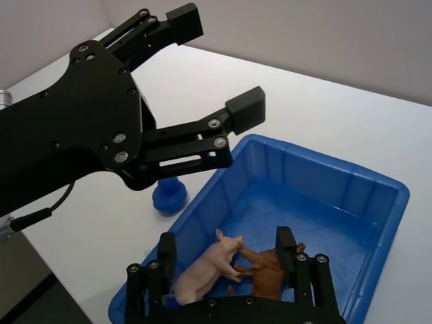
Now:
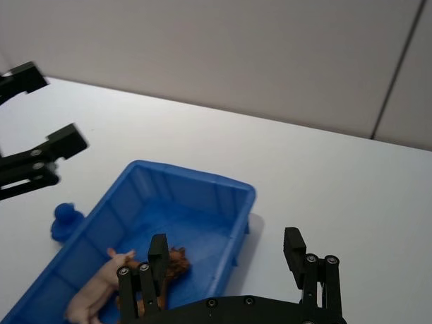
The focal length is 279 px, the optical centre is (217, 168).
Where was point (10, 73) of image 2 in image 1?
[164, 17]
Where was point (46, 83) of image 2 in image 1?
[202, 33]
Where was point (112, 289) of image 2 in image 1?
[219, 275]
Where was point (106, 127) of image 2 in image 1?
[204, 93]
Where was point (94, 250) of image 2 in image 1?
[201, 228]
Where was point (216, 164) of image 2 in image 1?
[333, 147]
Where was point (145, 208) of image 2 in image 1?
[250, 188]
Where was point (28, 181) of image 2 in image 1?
[198, 157]
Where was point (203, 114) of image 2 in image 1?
[315, 86]
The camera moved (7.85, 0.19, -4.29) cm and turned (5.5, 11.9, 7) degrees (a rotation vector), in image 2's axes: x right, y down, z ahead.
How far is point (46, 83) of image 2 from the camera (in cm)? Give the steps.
Match in image 1: (202, 33)
Lens distortion: small
With the camera's turn undone = (202, 33) rotated by (-5.5, -11.9, -7) degrees = (129, 67)
Parallax in x = 129 − 46 = 83 px
Pixels from centre = 129 − 217 = -88 px
Depth = (focal length × move right − pixels from centre × move ahead) / parallax = (279 × 7.85 − (-88) × (-4.29)) / 83 = (2190.15 − 377.52) / 83 = 1812.63 / 83 = 21.8 cm
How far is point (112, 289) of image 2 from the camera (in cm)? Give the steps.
Match in image 1: (219, 275)
Lens distortion: small
With the camera's turn undone = (219, 275) rotated by (-5.5, -11.9, -7) degrees = (175, 312)
Parallax in x = 175 − 112 = 63 px
Pixels from centre = 175 − 217 = -42 px
Depth = (focal length × move right − pixels from centre × move ahead) / parallax = (279 × 7.85 − (-42) × (-4.29)) / 63 = (2190.15 − 180.18) / 63 = 2009.97 / 63 = 31.9 cm
